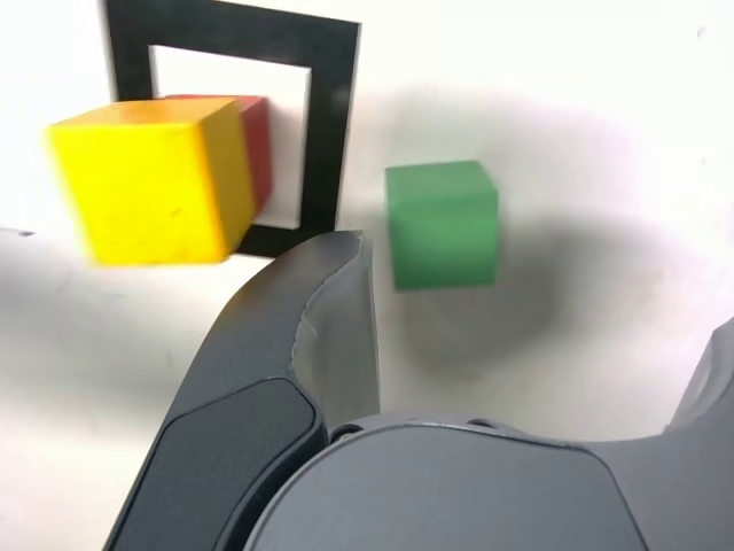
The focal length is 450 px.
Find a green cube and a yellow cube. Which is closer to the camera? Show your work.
Green cube: at (444, 203), depth ≈ 15.9 cm
Yellow cube: at (156, 169), depth ≈ 11.5 cm
Compare the depths: 11.5 < 15.9
Closer: yellow cube
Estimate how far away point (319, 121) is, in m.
0.18
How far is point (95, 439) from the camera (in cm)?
29.2
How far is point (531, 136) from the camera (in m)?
0.18
